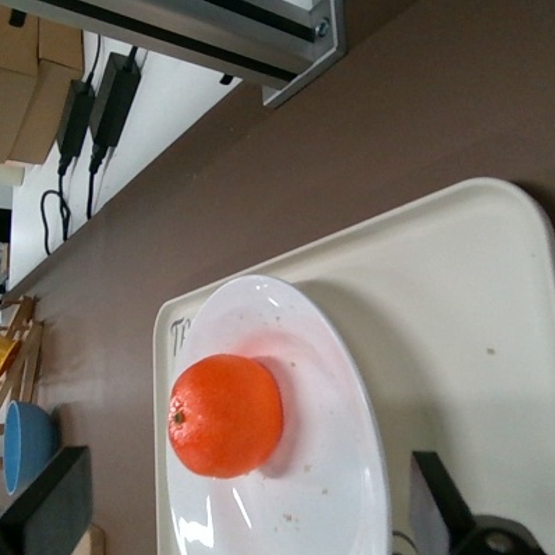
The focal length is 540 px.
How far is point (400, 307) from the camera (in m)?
0.266
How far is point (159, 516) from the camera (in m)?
0.462
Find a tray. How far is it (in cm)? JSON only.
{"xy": [441, 292], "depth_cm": 24.7}
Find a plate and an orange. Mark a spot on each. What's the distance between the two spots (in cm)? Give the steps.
Plate: at (297, 527), depth ≈ 32.0 cm
Orange: at (226, 416), depth ≈ 29.5 cm
Difference in the image plane ≈ 8.3 cm
Depth difference = 32.0 − 29.5 = 2.5 cm
Distance = √(difference in the image plane² + depth difference²) = √(8.3² + 2.5²) = 8.7 cm
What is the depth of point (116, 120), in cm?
64.1
